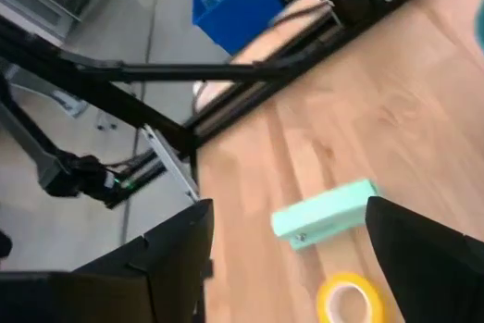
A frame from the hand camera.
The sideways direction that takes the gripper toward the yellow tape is right.
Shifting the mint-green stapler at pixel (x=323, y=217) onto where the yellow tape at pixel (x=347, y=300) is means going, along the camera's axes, 2.1 cm to the right, 7.8 cm down and 1.5 cm back.
